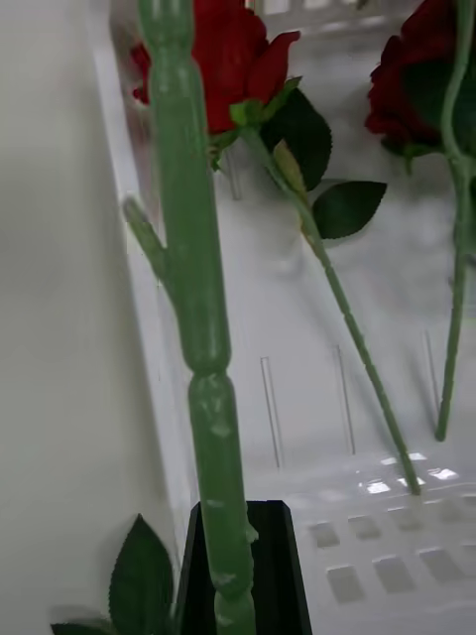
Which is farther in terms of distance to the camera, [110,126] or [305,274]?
[305,274]

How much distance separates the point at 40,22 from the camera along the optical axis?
25.7 centimetres

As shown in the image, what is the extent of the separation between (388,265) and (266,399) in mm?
119

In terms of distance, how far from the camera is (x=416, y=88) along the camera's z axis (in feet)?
0.649

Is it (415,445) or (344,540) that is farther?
(415,445)

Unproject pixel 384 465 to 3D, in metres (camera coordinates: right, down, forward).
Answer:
(0.100, 0.098, 0.257)

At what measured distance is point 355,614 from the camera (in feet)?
0.591

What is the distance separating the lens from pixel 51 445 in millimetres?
261

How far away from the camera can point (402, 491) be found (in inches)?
10.02

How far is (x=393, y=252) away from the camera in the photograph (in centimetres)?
25.6

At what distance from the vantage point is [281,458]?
0.837ft

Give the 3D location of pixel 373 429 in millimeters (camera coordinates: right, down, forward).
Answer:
(93, 73, 257)

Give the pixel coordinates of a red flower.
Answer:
(189,249)

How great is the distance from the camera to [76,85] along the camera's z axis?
0.847 feet

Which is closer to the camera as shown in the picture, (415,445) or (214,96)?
(214,96)

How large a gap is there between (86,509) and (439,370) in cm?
25.5

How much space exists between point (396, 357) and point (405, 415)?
0.127 feet

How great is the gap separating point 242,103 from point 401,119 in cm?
9.9
